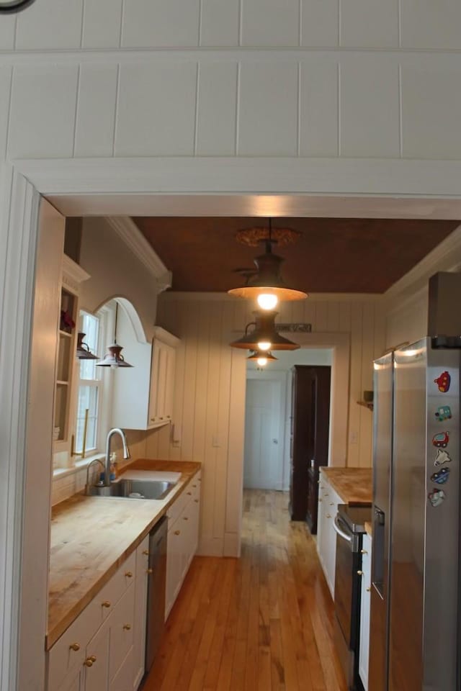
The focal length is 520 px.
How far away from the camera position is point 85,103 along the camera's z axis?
1.20 meters

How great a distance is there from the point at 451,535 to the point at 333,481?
2669 mm

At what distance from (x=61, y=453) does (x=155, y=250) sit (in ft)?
5.48

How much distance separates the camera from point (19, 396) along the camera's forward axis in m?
1.16

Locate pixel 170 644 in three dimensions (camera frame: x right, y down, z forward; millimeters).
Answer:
(-395, 1968, 3451)

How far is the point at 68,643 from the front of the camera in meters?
1.61

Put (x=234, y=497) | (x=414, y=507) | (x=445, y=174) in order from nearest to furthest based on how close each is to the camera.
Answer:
(x=445, y=174) < (x=414, y=507) < (x=234, y=497)

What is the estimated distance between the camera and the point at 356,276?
15.3 feet

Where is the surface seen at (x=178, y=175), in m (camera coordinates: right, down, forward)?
(-0.11, -0.38, 1.17)

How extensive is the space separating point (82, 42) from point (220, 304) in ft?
14.5

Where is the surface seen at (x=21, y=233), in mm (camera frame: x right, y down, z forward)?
(-475, -254, 1192)

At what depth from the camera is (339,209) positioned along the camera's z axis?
4.04 ft

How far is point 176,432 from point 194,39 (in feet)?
15.3

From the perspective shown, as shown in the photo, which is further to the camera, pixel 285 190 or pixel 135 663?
pixel 135 663

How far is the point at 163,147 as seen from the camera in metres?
1.17

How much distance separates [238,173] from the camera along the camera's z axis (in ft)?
3.79

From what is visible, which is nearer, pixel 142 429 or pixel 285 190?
pixel 285 190

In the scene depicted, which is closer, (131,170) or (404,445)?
(131,170)

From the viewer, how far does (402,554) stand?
2.01 m

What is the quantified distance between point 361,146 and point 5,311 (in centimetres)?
87

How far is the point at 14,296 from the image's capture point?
46.2 inches

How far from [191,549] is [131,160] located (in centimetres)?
430

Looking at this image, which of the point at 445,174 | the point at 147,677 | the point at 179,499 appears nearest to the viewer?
the point at 445,174
